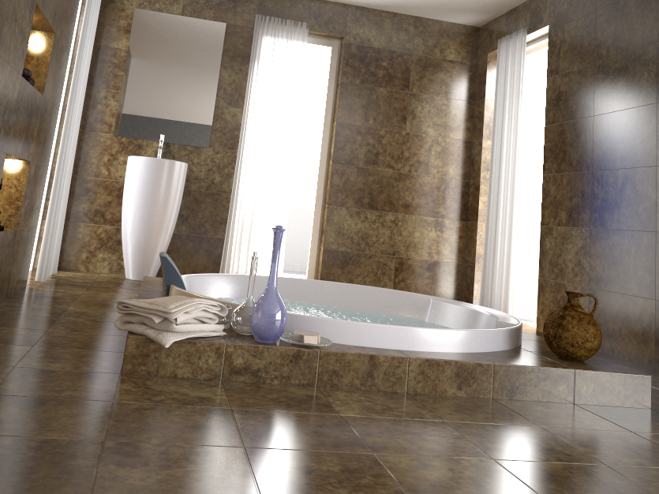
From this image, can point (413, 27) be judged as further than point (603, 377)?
Yes

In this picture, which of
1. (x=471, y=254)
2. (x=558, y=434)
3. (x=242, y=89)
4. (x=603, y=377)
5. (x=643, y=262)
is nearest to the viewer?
(x=558, y=434)

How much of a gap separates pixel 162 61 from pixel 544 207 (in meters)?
3.18

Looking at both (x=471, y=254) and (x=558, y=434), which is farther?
(x=471, y=254)

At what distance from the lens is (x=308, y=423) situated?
6.94ft

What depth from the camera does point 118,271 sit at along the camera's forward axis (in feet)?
17.9

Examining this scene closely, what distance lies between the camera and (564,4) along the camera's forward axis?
472 cm

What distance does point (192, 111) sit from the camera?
5511 mm

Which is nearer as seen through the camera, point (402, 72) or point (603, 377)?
point (603, 377)

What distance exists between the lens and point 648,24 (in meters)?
3.87

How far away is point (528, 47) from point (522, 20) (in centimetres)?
26

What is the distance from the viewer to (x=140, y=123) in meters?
5.42

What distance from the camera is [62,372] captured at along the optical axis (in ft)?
7.65

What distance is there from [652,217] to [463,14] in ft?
8.90

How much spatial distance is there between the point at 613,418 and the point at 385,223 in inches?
136

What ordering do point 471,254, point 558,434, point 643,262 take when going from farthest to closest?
1. point 471,254
2. point 643,262
3. point 558,434

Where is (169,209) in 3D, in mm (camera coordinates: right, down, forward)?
(-1198, -276, 5156)

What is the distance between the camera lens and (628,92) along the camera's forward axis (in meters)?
4.04

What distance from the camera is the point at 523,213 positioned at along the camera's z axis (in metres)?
5.88

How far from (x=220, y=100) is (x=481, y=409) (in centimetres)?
376

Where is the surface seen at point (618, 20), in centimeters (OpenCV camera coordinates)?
(182, -140, 413)

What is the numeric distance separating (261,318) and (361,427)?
573 mm

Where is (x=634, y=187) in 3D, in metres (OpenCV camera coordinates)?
(1.75, -0.34, 4.00)
